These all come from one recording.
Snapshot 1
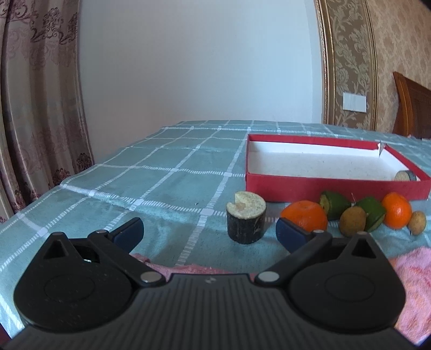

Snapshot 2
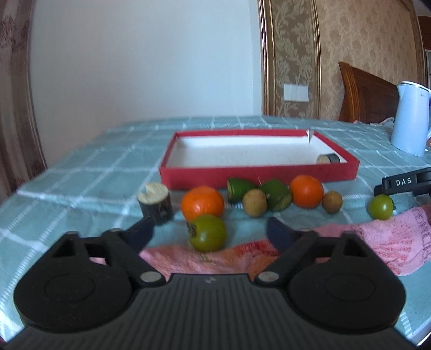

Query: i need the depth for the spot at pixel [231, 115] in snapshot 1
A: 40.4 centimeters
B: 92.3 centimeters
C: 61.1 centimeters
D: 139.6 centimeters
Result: B
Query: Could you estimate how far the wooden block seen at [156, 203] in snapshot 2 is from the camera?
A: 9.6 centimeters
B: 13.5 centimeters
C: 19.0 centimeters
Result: C
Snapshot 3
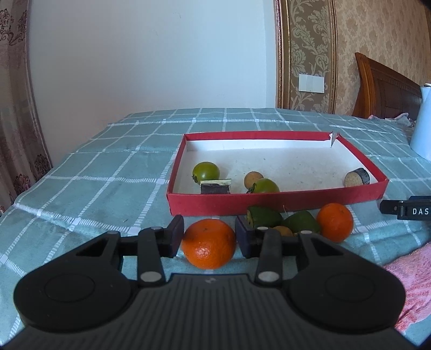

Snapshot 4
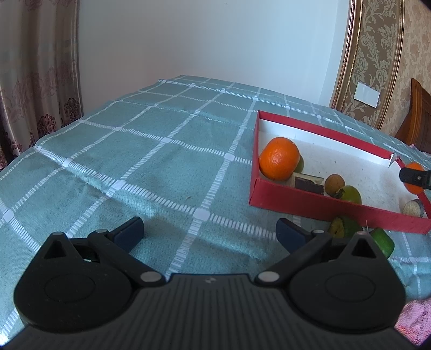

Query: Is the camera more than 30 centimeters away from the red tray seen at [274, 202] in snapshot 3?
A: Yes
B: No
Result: B
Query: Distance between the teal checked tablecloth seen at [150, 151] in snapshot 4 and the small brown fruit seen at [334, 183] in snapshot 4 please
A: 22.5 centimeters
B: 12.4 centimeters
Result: A
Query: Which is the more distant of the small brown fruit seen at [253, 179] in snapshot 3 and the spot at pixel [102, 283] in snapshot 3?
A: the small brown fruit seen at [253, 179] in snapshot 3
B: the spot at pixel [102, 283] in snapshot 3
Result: A
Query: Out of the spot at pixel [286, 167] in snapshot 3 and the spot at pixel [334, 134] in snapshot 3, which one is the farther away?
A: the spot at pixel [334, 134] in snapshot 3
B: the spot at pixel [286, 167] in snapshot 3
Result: A
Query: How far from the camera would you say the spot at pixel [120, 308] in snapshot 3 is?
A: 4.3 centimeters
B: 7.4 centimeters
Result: A
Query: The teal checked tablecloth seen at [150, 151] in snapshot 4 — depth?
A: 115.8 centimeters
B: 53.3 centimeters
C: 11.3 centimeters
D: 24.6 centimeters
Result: D
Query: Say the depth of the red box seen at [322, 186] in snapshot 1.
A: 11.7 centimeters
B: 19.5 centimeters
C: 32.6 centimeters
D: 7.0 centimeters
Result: B
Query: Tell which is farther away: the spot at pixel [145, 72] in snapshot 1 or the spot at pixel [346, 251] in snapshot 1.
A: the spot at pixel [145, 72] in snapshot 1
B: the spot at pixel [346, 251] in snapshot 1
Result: A
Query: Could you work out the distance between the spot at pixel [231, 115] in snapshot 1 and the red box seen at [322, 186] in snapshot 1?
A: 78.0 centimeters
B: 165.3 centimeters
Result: A
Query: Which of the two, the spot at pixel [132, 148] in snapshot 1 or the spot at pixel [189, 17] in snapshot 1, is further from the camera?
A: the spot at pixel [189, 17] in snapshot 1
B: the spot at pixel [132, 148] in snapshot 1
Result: A
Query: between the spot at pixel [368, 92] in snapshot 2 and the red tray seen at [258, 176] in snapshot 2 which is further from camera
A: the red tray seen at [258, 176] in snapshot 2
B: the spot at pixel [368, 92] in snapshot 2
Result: B
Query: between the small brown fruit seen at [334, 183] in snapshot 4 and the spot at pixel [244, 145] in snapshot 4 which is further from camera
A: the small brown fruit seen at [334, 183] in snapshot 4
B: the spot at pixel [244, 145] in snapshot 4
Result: B
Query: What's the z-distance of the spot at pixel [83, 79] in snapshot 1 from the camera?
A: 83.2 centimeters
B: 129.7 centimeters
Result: A
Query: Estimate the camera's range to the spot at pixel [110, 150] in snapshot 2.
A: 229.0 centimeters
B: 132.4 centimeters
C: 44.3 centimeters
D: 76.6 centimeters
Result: C
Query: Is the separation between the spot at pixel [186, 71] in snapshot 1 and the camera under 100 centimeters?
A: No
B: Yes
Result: B
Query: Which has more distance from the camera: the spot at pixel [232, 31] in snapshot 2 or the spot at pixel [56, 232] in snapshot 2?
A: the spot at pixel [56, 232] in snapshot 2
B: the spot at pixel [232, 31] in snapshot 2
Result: B
